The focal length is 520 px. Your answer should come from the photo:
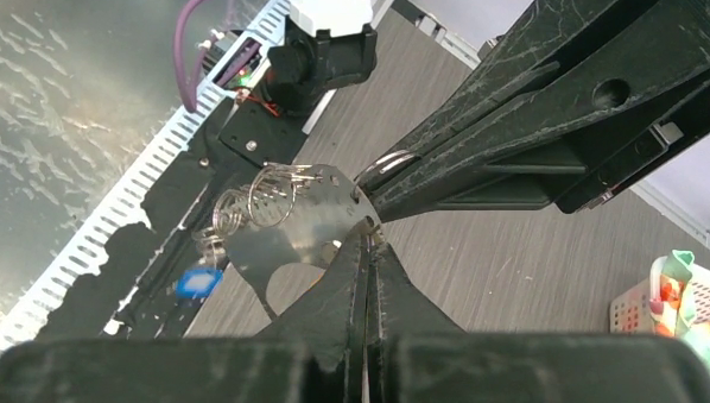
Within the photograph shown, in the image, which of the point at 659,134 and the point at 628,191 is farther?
the point at 628,191

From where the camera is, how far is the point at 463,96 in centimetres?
15.2

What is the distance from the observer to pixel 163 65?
1.804ft

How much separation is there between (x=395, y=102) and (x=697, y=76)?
0.539m

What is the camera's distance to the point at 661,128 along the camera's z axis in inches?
6.20

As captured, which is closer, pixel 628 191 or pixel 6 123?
pixel 6 123

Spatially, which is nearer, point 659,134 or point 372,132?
point 659,134

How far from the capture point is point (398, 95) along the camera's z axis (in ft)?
2.186

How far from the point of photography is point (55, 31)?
20.28 inches

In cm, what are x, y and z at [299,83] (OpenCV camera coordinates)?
(-5.2, -11.2, 49.0)

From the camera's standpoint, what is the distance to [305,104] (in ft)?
1.855

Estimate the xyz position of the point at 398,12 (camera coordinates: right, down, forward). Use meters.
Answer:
(0.062, -0.267, 0.716)

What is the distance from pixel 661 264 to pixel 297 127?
0.463 meters

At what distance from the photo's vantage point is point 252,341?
36 mm

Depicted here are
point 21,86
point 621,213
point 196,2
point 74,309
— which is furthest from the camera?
point 621,213

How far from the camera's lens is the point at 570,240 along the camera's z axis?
0.706 metres

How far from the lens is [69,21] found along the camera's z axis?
52.4cm

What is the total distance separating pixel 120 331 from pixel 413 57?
0.487 meters

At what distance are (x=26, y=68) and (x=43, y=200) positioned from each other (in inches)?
5.23

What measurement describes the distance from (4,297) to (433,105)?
1.682 ft

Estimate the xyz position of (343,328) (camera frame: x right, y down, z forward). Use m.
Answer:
(-0.002, 0.021, 0.084)

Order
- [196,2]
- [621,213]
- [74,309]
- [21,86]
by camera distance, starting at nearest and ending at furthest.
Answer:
[74,309] → [21,86] → [196,2] → [621,213]

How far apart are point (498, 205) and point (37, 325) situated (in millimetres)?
414
